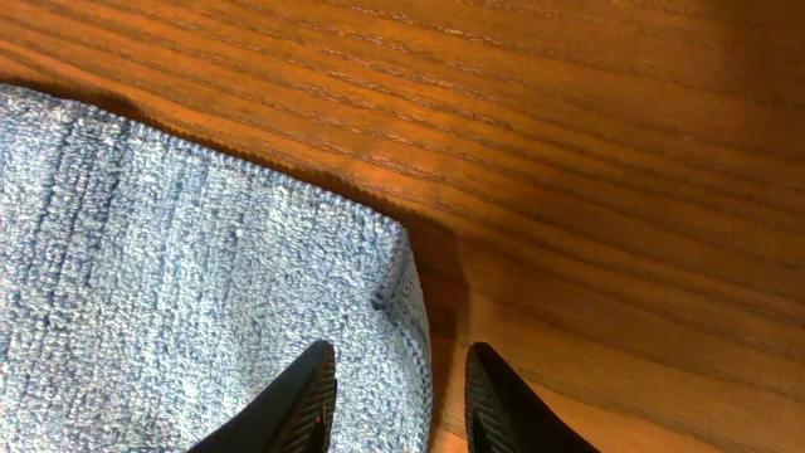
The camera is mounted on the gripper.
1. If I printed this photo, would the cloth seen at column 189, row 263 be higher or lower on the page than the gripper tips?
Higher
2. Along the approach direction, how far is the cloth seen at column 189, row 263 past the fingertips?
About 3.6 cm
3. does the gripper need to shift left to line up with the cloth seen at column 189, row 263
Yes
